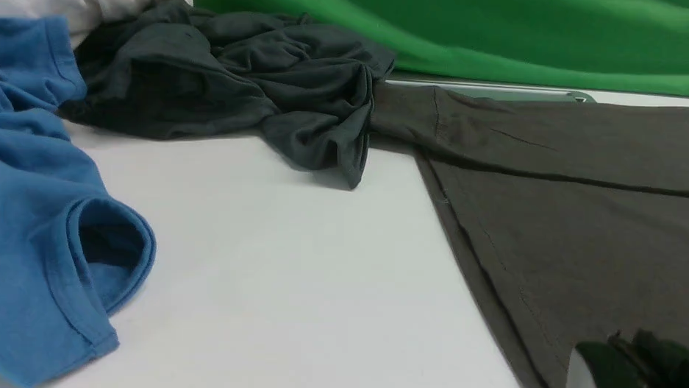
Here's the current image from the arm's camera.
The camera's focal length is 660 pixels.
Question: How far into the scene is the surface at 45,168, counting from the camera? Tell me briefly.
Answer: The range from the camera to the surface at 45,168 is 38.3 cm.

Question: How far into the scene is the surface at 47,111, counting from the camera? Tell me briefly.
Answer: The range from the camera to the surface at 47,111 is 43.1 cm.

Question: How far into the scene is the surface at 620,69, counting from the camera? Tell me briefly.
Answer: The range from the camera to the surface at 620,69 is 66.5 cm.

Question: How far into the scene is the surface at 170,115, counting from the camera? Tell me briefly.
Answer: The range from the camera to the surface at 170,115 is 49.0 cm.

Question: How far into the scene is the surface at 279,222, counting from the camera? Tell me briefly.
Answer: The range from the camera to the surface at 279,222 is 41.8 cm.

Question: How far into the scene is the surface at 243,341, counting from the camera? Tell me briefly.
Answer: The range from the camera to the surface at 243,341 is 32.9 cm.

